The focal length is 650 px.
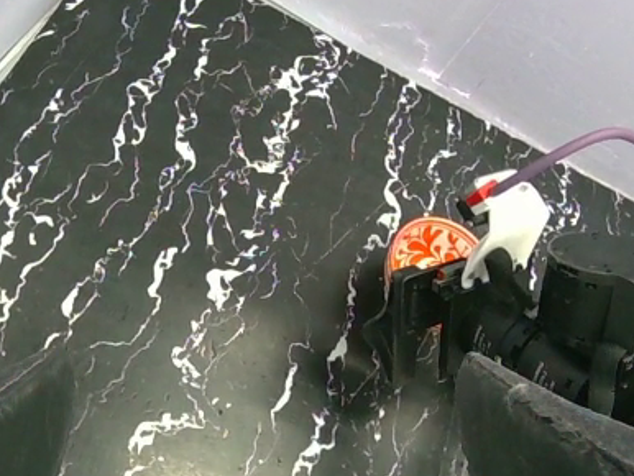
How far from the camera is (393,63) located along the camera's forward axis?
0.774 metres

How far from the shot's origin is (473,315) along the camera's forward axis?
47.2 cm

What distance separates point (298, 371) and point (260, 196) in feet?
0.577

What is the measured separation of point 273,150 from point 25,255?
10.39 inches

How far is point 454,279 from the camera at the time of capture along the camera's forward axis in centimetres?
47.0

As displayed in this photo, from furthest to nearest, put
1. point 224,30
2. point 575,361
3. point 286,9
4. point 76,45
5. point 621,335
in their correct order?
point 286,9
point 224,30
point 76,45
point 575,361
point 621,335

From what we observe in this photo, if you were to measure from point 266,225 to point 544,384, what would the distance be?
0.301 m

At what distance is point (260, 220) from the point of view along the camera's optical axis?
0.619m

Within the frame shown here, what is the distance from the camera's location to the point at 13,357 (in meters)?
0.481

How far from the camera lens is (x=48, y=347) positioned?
0.494 meters

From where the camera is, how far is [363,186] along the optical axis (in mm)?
685

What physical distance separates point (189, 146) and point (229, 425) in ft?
0.885

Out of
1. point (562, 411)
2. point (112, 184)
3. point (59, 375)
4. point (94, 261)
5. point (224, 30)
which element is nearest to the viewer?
point (562, 411)

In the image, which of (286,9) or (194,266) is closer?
(194,266)

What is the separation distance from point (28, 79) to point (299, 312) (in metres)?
0.333

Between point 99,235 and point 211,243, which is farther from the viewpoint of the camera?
point 211,243

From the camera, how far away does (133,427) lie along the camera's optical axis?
0.492 meters

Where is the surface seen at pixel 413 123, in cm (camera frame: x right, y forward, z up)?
(10.8, 75.1, 12.8)

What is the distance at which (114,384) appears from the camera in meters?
0.501

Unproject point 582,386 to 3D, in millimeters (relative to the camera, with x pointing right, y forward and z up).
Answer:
(160, 394, -90)

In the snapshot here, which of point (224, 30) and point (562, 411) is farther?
point (224, 30)

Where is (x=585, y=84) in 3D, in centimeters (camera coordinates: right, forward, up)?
(29.6, 74.2, 16.8)

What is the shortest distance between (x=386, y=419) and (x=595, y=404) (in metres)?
0.233
